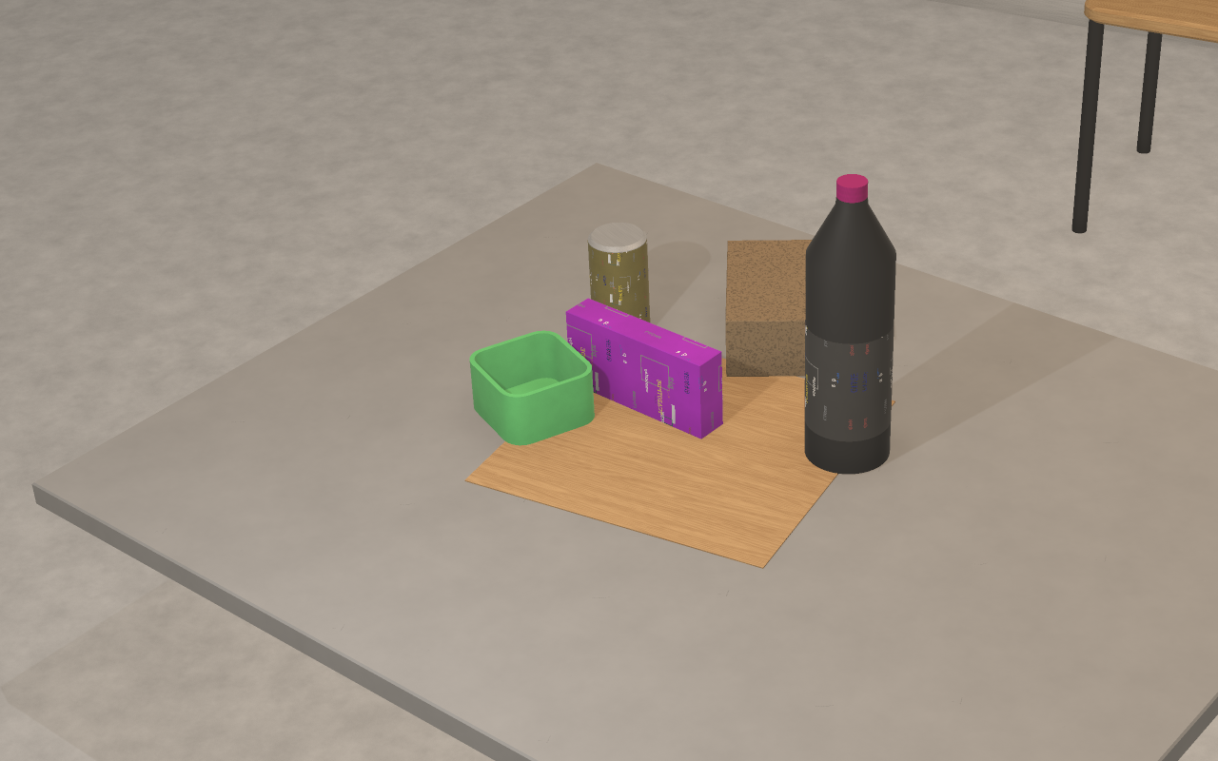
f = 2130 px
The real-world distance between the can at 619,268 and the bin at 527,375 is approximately 0.5 feet.
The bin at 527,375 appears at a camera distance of 7.6 feet.
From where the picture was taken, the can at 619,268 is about 7.7 feet away.
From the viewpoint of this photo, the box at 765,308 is 7.6 feet away.
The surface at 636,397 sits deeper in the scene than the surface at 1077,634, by 1.1 feet.
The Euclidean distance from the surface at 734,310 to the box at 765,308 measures 0.1 feet.
